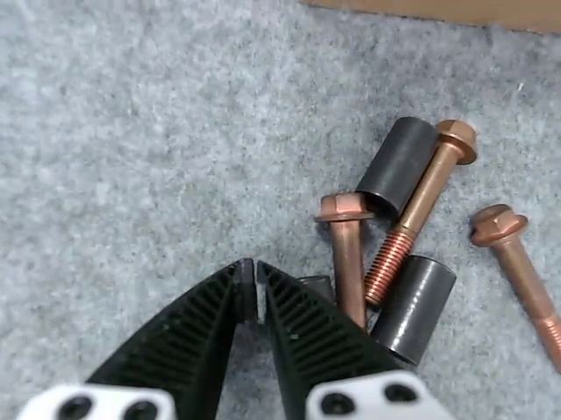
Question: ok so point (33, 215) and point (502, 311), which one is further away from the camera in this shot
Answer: point (502, 311)

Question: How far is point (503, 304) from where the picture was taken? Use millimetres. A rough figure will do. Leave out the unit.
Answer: 146

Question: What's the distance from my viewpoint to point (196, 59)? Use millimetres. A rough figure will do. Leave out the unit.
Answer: 137

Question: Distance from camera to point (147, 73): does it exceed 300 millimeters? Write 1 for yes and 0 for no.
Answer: 0

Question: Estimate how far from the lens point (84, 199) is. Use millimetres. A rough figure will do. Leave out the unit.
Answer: 123

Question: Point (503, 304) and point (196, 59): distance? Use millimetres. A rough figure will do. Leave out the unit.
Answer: 141

